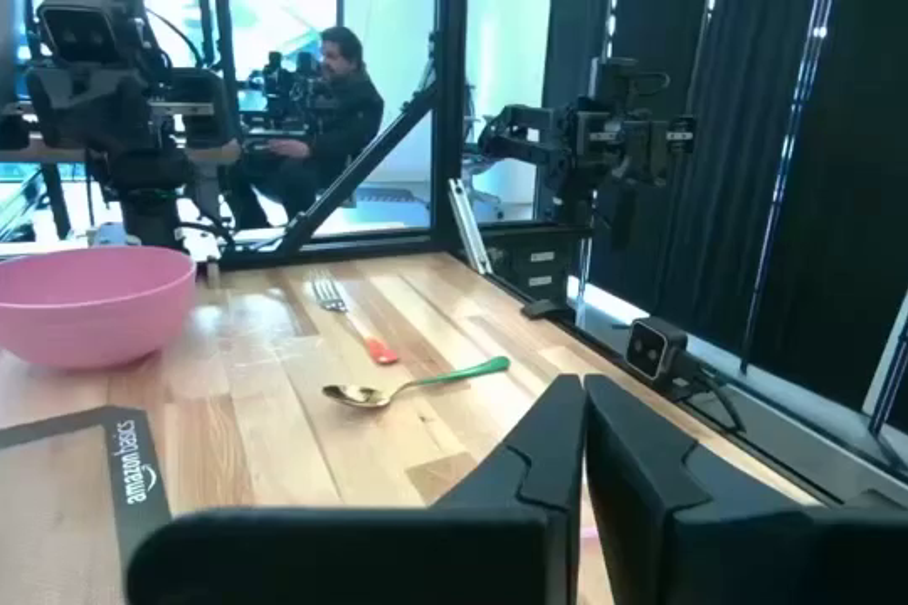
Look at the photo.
For the bowl at (91, 305), what's the left/right correction for the gripper?
A: 33.2cm right
B: 33.2cm left

B

How far is the green handle at (500, 363) in front of your fingers, counting only the direction they point?
A: 70.3cm
B: 9.9cm
C: 36.6cm
D: 19.0cm

C

How far must I translate sideways so my jaws align with the green handle at (500, 363)?
A: 4.4cm right
B: 4.4cm left

B

